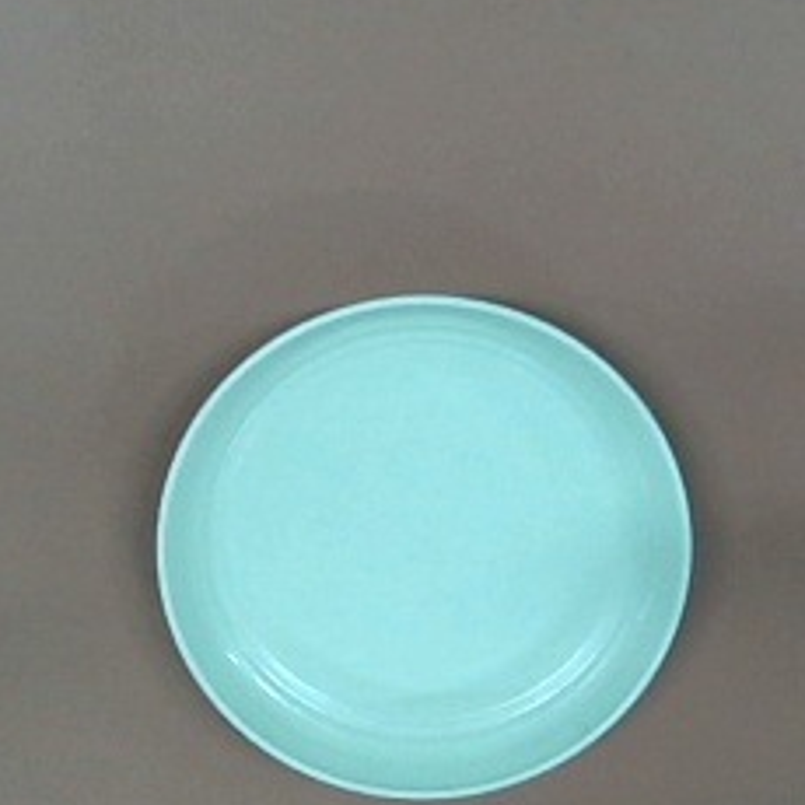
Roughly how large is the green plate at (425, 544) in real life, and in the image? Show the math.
True size ≈ 20.0 cm
Edges: (240, 364), (606, 731)
Size in pixels = sqrt((606 - 240)^2 + (731 - 364)^2) = 518 px
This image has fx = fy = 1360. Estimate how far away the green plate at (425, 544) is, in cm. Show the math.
Distance = focal length * true size / size in pixels = 1360 * 20.0 / 518 = 52.5 cm
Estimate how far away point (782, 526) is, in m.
0.534
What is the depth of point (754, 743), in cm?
55.9
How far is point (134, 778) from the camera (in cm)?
55.2
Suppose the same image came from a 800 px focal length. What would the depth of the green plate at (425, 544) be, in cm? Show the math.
Distance = focal length * true size / size in pixels = 800 * 20.0 / 518 = 30.9 cm
